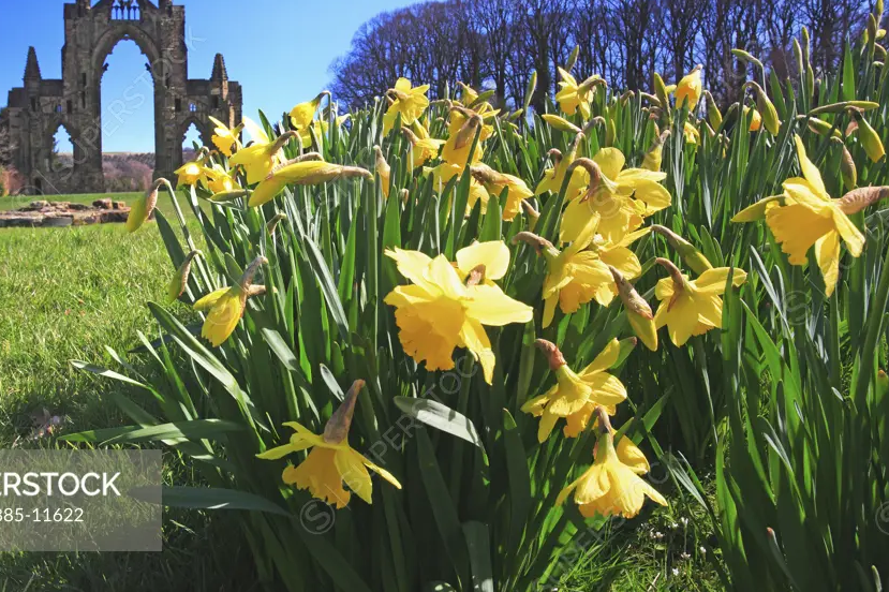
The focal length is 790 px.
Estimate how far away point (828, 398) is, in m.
0.51
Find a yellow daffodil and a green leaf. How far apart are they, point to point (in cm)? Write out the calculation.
Yellow daffodil: pixel (817, 217), depth ≈ 48.6 cm
Green leaf: pixel (217, 499), depth ≈ 53.3 cm
Difference in the image plane ≈ 42.6 cm
Depth difference = 53.3 - 48.6 = 4.7 cm
Straight-line distance = sqrt(difference in the image plane^2 + depth difference^2) = sqrt(42.6^2 + 4.7^2) = 42.9 cm
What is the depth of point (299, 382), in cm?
56.1
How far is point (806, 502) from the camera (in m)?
0.50
